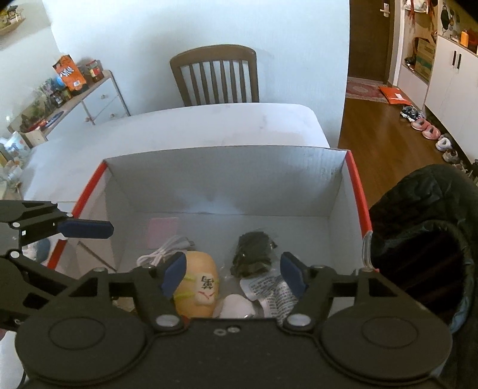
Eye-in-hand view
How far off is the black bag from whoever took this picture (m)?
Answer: 0.232 m
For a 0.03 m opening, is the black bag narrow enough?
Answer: no
